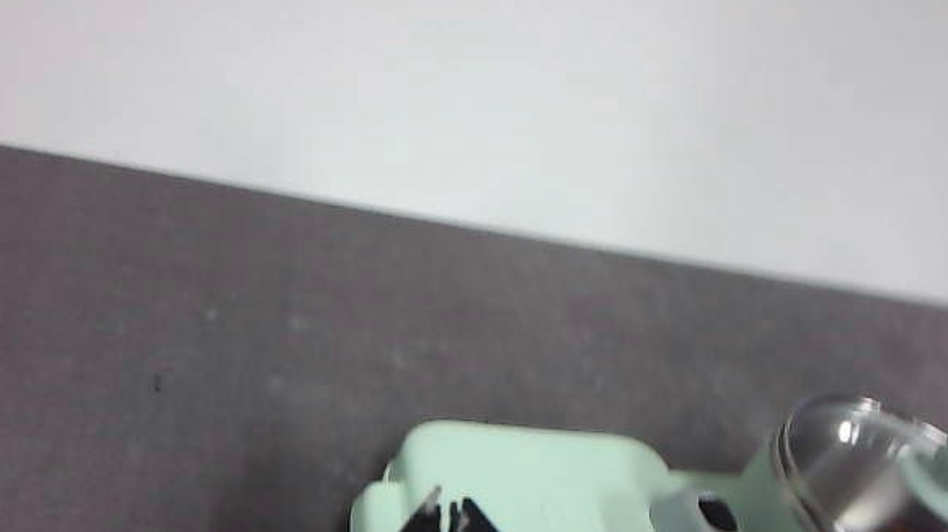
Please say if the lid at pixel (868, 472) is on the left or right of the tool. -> In this image, the lid at pixel (868, 472) sits on the gripper's right.
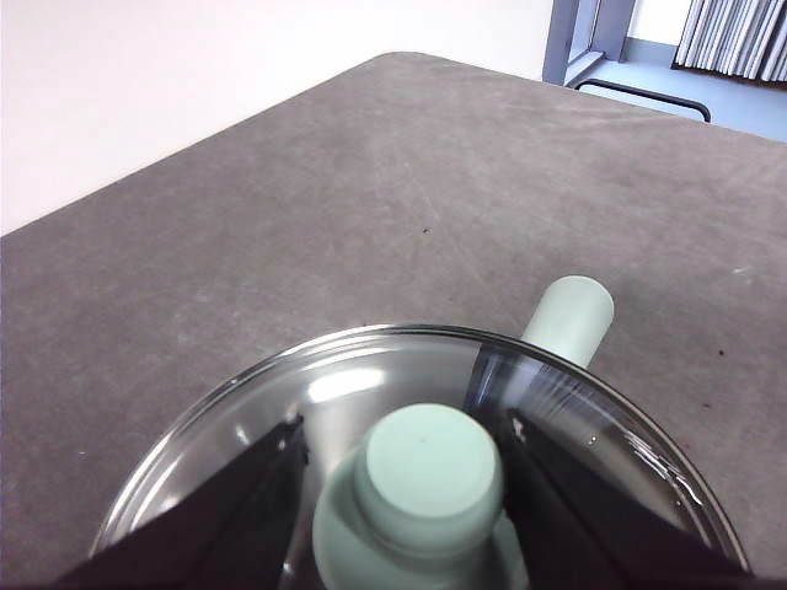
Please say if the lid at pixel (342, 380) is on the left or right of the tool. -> In this image, the lid at pixel (342, 380) sits on the gripper's left.
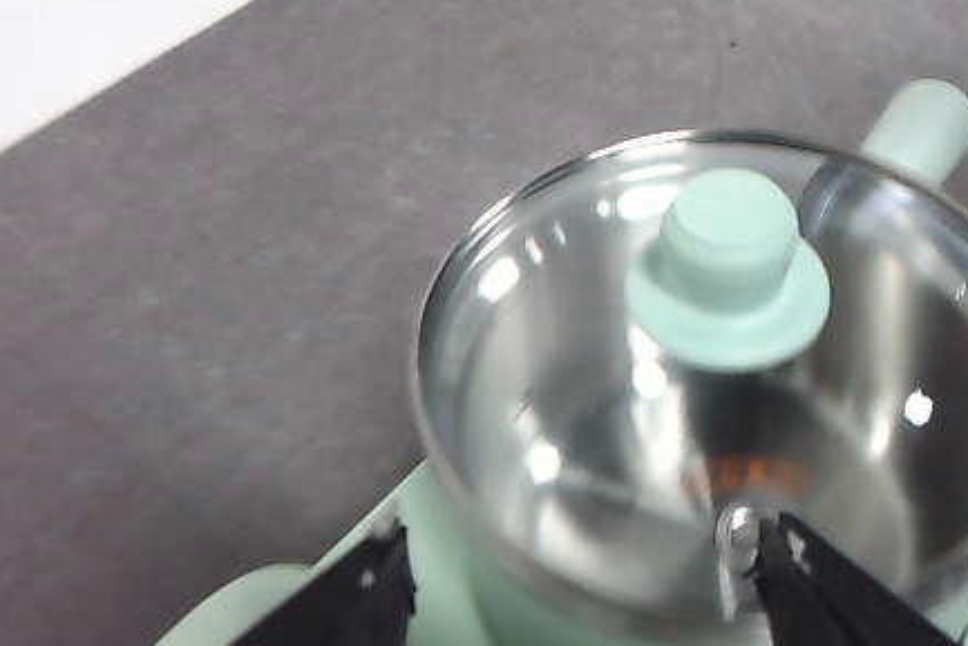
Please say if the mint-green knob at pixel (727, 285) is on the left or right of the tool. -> In this image, the mint-green knob at pixel (727, 285) sits on the gripper's right.
